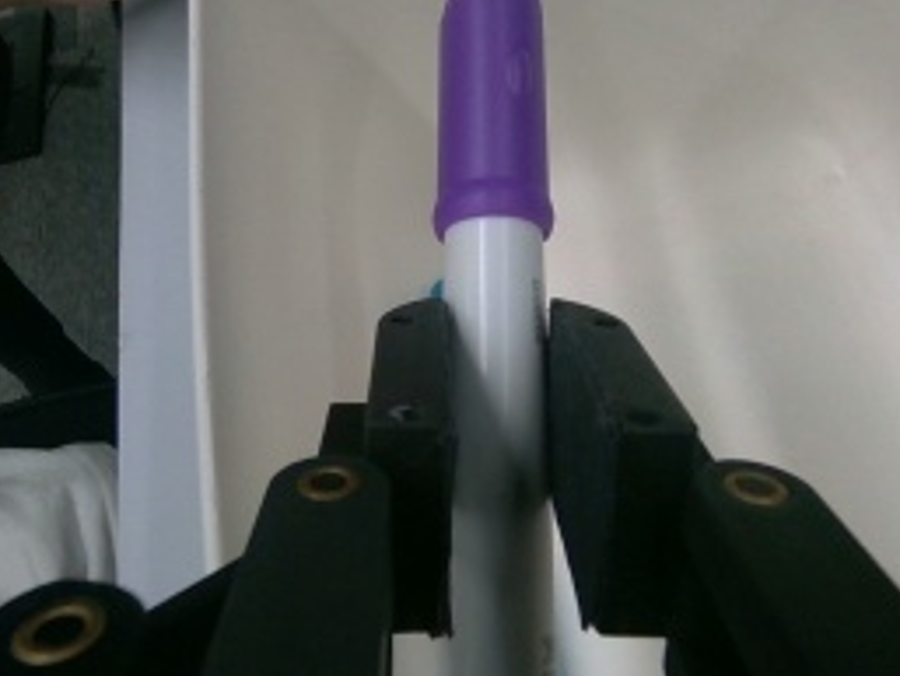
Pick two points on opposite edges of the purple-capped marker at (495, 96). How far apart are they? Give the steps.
True size ≈ 1.6 cm
Endpoints: (442, 96), (544, 96)
Size in pixels = 544 − 442 = 102 px
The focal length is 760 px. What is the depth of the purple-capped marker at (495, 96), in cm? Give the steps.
Depth = focal length × true size ÷ size in pixels = 760 × 1.6 ÷ 102 = 11.9 cm
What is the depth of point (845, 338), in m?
0.23
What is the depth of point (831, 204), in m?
0.24
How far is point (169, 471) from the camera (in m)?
0.26
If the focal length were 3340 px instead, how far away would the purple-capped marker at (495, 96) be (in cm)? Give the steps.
Depth = focal length × true size ÷ size in pixels = 3340 × 1.6 ÷ 102 = 52.4 cm
